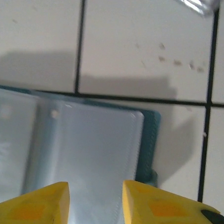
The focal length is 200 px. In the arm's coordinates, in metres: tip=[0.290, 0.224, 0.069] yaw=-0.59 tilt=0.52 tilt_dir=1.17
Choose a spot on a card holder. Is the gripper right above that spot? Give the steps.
Card holder: pixel (56, 147)
Where the gripper would land: (102, 168)
Offset right in the picture ≈ -0.037 m
Offset up in the picture ≈ 0.015 m
Picture right, in the arm's axes = (cos(yaw), sin(yaw)) = (cos(-0.59), sin(-0.59)) = (0.831, -0.556)
Picture up, in the arm's axes = (-sin(yaw), cos(yaw)) = (0.556, 0.831)
Move = offset right × picture right + offset up × picture up = -0.037 × (0.831, -0.556) + 0.015 × (0.556, 0.831) = (-0.022, 0.033) m
Goal = tip + move = (0.290, 0.224) + (-0.022, 0.033) = (0.268, 0.257) m
Distance to move = √((-0.022)² + 0.033²) = 0.040 m
Lined up (within 0.02 m)? 0.040 ≥ 0.02, so no
